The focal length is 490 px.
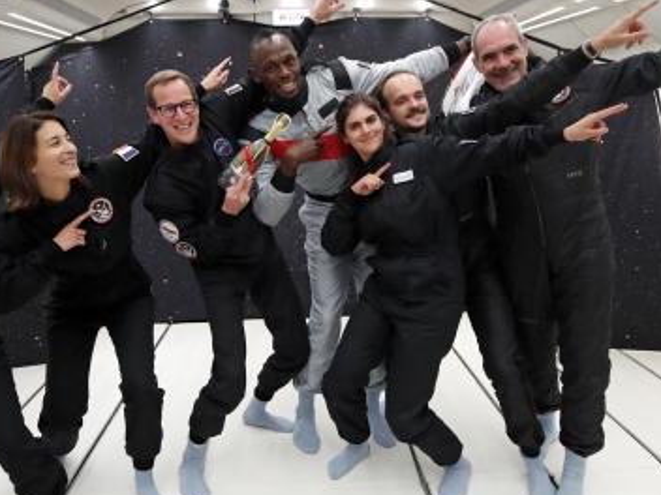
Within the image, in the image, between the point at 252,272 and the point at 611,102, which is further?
the point at 252,272

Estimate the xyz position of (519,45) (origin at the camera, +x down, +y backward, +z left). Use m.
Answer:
(-0.86, -2.10, -0.80)

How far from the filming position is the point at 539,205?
6.89ft

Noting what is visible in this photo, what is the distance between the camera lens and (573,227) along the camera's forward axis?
2.09 m

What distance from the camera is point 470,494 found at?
240 centimetres

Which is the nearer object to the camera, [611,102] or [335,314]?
[611,102]

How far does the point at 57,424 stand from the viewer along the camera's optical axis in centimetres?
243

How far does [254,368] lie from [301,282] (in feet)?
3.92

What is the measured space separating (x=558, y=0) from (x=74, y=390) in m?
3.97

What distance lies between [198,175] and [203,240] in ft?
1.02

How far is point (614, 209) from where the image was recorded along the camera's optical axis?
372cm

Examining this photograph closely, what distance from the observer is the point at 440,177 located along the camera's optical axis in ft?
6.84

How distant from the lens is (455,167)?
2044 millimetres

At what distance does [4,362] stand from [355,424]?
162cm

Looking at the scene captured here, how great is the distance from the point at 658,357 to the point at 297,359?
286 cm

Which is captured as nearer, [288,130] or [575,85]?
[575,85]

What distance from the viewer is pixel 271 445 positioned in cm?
279

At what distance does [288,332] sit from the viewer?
2554 mm

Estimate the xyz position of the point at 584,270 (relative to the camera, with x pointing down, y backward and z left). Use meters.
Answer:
(0.10, -2.09, -1.06)

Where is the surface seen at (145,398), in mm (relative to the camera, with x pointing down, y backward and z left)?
(684, -2192, 839)

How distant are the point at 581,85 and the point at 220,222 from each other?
166 centimetres
